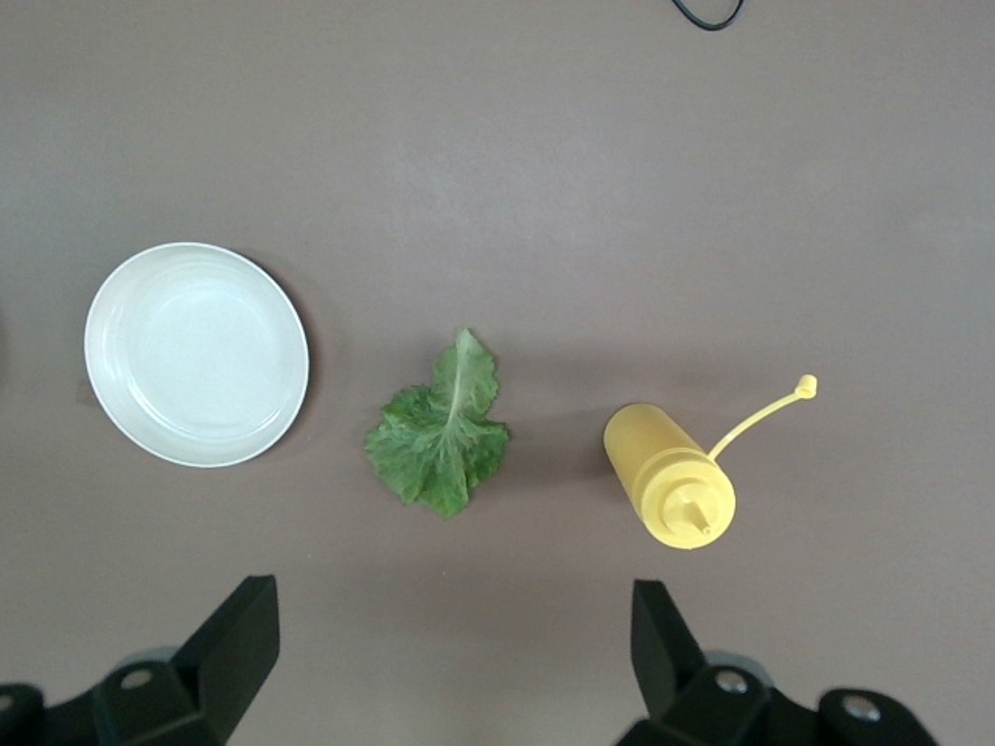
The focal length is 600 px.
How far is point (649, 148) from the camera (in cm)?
50.6
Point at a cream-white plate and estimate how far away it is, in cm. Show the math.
Location: (195, 345)
Opposite edges: (113, 271), (279, 437)
Size in the image = √((279 - 113)² + (437 - 271)²) = 235 px
Physical size ≈ 20.2 cm
Depth = focal length · physical size / size in the image = 600 · 20.2 / 235 = 51.6 cm
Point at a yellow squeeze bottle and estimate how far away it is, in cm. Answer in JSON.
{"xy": [681, 496], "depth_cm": 38.1}
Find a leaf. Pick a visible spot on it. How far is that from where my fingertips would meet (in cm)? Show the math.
Where the fingertips would meet: at (461, 594), depth ≈ 16.4 cm
Leaf: at (432, 446), depth ≈ 54.0 cm
Ahead = object depth - fingertip depth = 54.0 - 16.4 = 37.6 cm
Right of the fingertips ≈ -5.0 cm
Down from the fingertips ≈ 0.4 cm
Total distance = √(ahead² + right² + down²) = √(37.6² + (-5.0)² + 0.4²) = 37.9 cm
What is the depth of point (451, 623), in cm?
58.9
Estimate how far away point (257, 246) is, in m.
0.53
